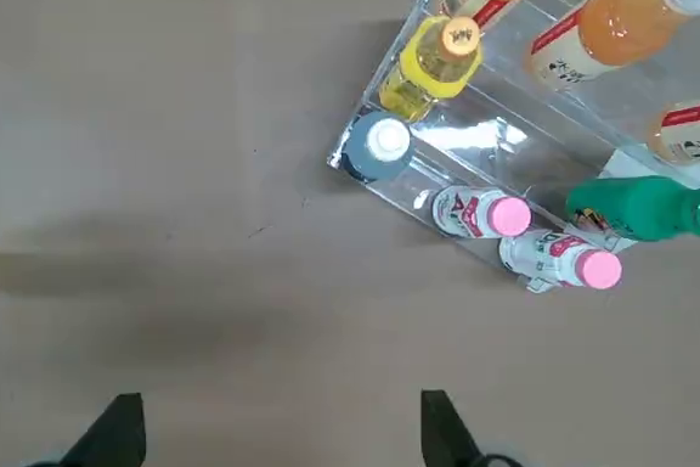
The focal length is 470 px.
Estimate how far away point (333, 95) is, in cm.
65.3
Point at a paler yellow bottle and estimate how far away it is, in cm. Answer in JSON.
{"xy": [439, 60], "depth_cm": 36.5}
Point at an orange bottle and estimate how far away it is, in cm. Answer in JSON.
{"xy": [633, 15], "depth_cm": 31.5}
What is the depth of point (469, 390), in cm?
68.4
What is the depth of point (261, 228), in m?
0.67
